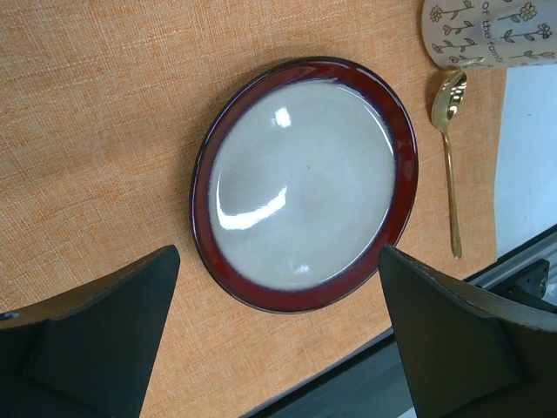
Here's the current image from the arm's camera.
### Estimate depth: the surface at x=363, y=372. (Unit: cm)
Looks like 39.4 centimeters.

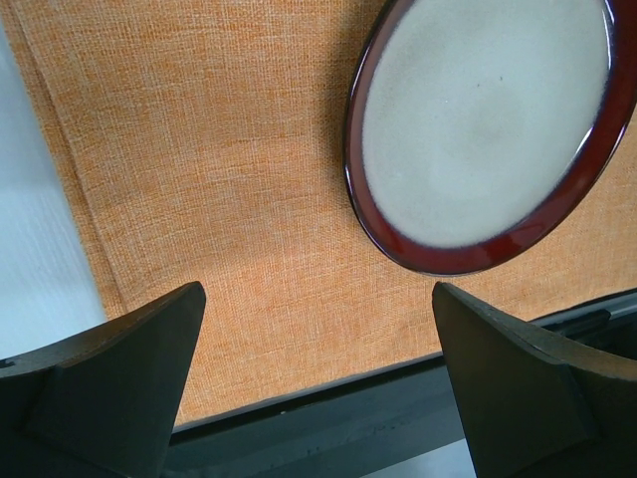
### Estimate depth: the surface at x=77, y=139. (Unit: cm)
Looks like 15.9 centimeters.

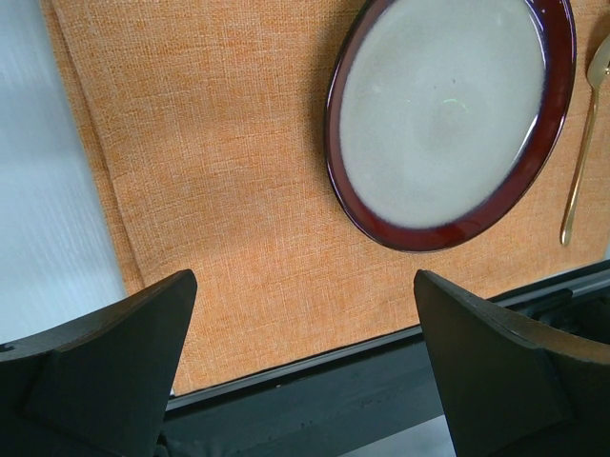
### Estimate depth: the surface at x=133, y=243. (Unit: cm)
Looks like 21.2 centimeters.

